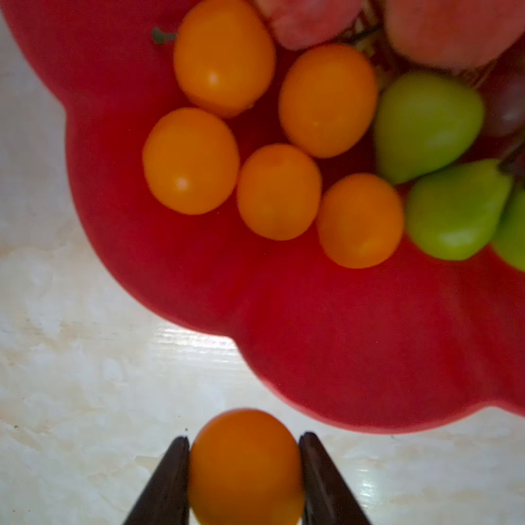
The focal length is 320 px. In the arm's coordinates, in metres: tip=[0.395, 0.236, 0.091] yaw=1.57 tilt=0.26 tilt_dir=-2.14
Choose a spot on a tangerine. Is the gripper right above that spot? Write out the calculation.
Tangerine: at (245, 479)
Going straight down, the gripper lands at: (242, 453)
Error right in the picture ~ 0.003 m
Error up in the picture ~ 0.008 m (as if seen from straight overhead; perspective puts the point's pixel below the landing spot)
Picture right, in the arm's axes = (cos(yaw), sin(yaw)) = (cos(1.57), sin(1.57)) = (0.001, 1.000)
Picture up, in the arm's axes = (-sin(yaw), cos(yaw)) = (-1.000, 0.001)
Move = error right * picture right + error up * picture up = 0.003 * (0.001, 1.000) + 0.008 * (-1.000, 0.001) = (-0.008, 0.003) m
Target = tip + move = (0.395, 0.236) + (-0.008, 0.003) = (0.387, 0.239) m
Distance to move = sqrt((-0.008)**2 + 0.003**2) = 0.009 m
Lined up (within 0.02 m)? 0.009 < 0.02, so yes
